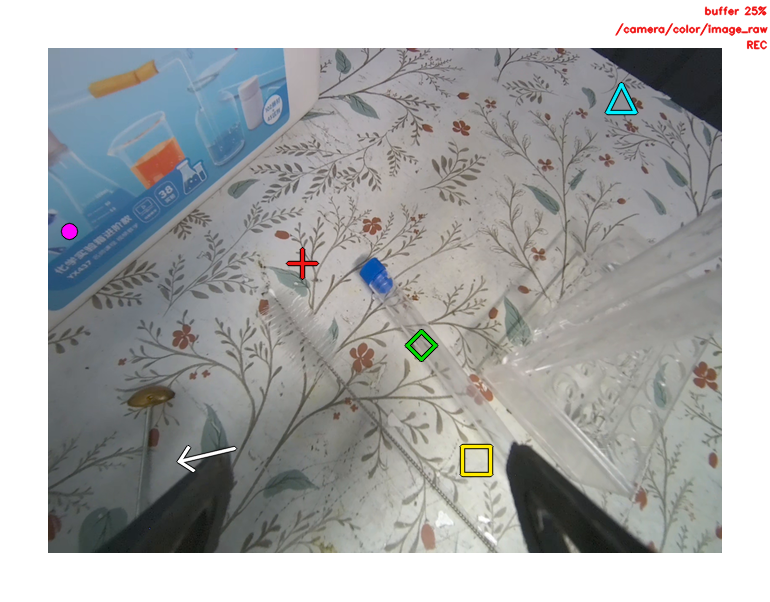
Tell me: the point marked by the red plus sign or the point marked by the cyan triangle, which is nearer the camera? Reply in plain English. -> The point marked by the red plus sign, I think.
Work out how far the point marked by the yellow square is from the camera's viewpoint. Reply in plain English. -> It's 166 mm away.
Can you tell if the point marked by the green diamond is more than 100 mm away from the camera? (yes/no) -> Yes.
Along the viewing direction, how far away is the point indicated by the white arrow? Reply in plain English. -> 142 mm or so.
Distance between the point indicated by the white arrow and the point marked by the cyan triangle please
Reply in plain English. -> Roughly 467 mm in a straight line.
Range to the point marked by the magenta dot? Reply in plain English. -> About 123 mm.
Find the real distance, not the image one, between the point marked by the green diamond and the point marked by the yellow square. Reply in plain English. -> Close to 68 mm.
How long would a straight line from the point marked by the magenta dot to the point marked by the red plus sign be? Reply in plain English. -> That's roughly 112 mm.
